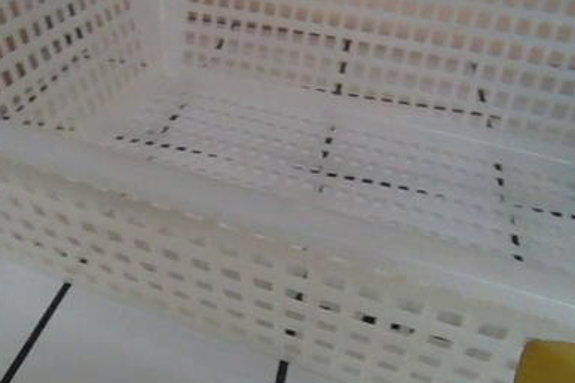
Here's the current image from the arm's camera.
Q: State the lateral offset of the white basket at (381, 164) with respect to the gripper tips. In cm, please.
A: right: 9.2 cm
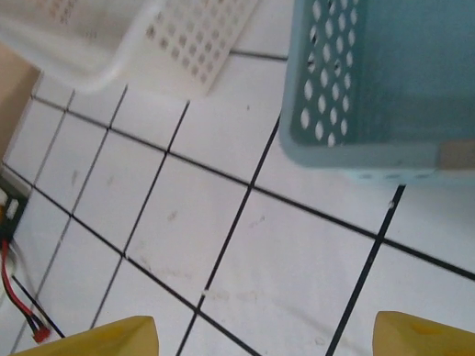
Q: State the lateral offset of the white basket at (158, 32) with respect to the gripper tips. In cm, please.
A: left: 6.2 cm
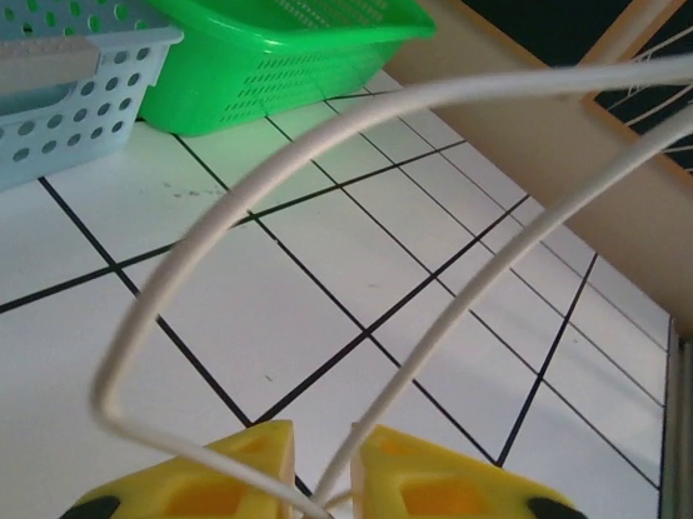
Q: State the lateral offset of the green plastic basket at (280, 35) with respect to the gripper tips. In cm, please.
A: left: 2.0 cm
